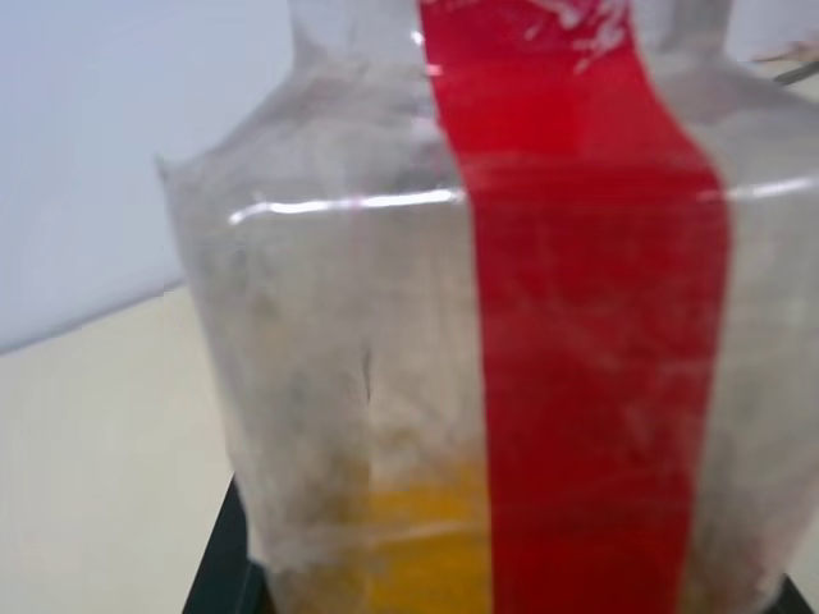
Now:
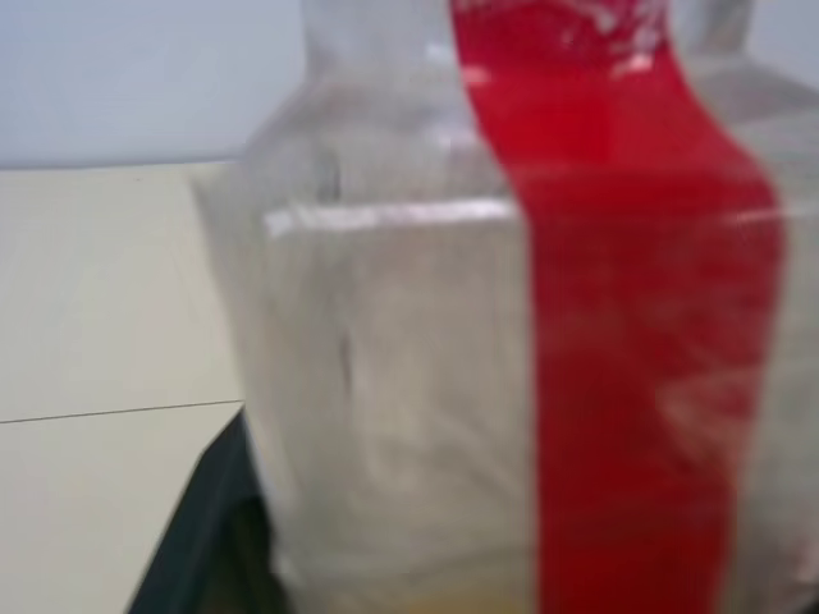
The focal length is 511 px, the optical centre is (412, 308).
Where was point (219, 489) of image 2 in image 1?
on the gripper
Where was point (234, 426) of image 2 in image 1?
on the gripper
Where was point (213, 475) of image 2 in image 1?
on the gripper
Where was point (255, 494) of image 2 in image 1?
on the gripper
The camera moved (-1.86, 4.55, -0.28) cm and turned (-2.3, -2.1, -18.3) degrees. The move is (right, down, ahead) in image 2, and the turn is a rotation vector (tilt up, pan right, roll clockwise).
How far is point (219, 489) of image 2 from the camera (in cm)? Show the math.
In image 1: it moves with the camera, so can't triangulate
Depth by eye ≈ 6.6 cm
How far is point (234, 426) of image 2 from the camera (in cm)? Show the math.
In image 1: it moves with the camera, so can't triangulate
Depth by eye ≈ 7.7 cm
